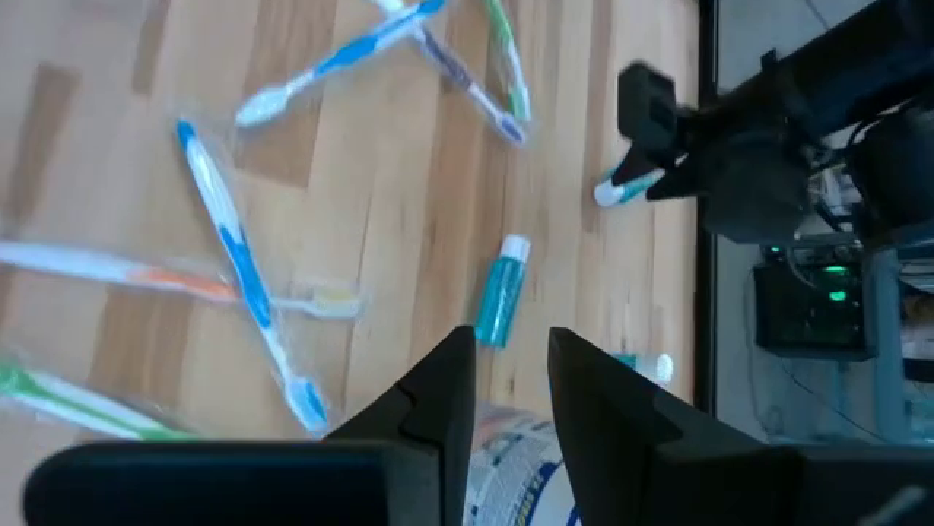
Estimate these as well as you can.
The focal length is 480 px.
* **fingers-to-green toothbrush near 63,401 vertical offset, gripper frame (cm):** 8 down
* **the green toothbrush near 63,401 distance to camera (cm):** 22
* **camera-to-small blue bottle near 507,272 distance (cm):** 37
